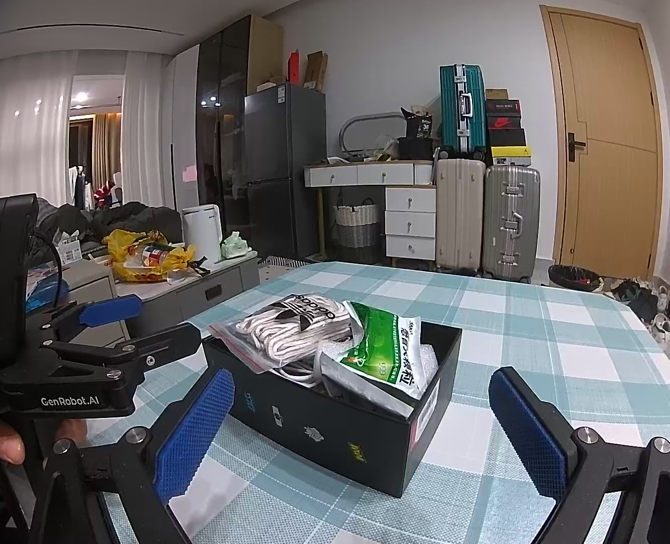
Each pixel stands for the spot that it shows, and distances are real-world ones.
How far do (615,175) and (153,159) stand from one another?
4.439 m

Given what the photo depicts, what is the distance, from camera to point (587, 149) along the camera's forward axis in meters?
1.545

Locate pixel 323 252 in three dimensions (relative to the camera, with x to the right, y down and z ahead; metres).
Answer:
(-0.091, -0.156, 2.541)

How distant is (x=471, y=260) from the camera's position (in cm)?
182.6

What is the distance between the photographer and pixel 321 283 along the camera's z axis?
0.579 metres

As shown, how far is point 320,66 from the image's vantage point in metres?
2.337

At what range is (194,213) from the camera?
3.501 feet

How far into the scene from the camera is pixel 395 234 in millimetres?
2052

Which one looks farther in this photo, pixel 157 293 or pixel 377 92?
pixel 377 92

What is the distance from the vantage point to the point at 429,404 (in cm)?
16.8

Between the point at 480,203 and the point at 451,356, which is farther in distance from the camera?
the point at 480,203

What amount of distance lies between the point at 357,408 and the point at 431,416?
2.43 inches

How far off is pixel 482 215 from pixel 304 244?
54.43 inches

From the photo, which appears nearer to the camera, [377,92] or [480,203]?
[480,203]

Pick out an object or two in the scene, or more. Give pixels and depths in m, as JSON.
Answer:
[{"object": "green packet", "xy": [388, 350], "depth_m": 0.201}]

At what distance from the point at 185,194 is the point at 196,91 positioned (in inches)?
44.70

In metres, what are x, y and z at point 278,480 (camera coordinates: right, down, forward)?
(-0.042, 0.144, 0.179)

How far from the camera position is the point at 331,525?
143mm
